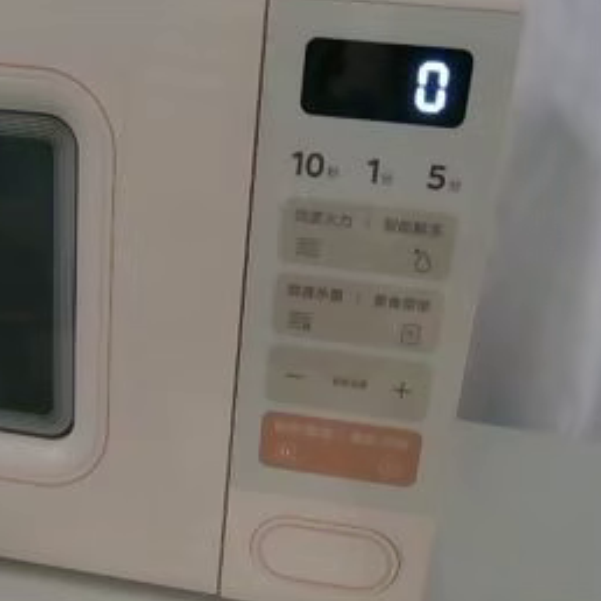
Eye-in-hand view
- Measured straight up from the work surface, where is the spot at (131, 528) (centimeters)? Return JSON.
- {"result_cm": 3.9}
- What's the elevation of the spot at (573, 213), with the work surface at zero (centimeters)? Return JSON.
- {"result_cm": 12.4}
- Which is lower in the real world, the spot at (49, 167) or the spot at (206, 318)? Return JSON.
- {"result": "spot at (206, 318)"}
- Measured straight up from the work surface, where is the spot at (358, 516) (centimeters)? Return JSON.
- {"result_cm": 6.2}
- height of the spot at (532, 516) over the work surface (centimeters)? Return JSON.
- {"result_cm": 0.0}
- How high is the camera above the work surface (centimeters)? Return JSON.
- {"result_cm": 24.4}
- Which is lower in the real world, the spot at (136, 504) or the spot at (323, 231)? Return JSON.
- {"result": "spot at (136, 504)"}
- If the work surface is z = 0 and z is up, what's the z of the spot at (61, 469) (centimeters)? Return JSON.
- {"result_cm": 6.1}
